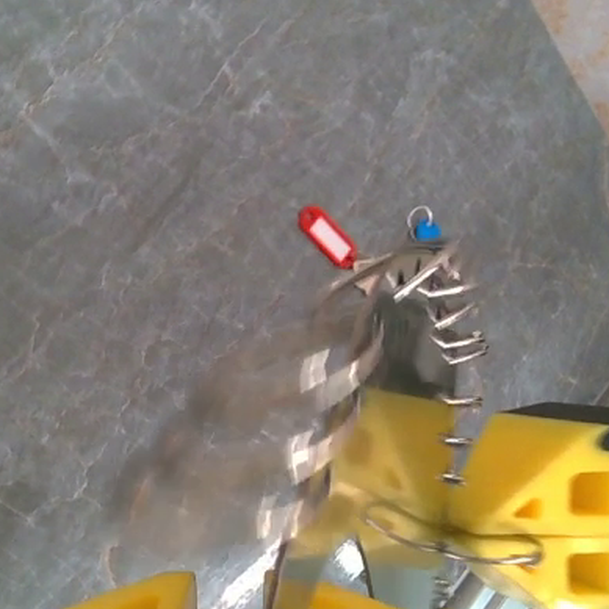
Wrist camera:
<question>Reading the picture like a line of English text, which of the red-tagged key at pixel column 327, row 237 or the blue-tagged key at pixel column 425, row 232 would you reach first? Answer in JSON.</question>
<answer>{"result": "the red-tagged key"}</answer>
<question>If the photo were rotated 90 degrees counterclockwise, would the red-tagged key at pixel column 327, row 237 appear above or below the blue-tagged key at pixel column 425, row 232? Answer in JSON.</question>
<answer>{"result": "below"}</answer>
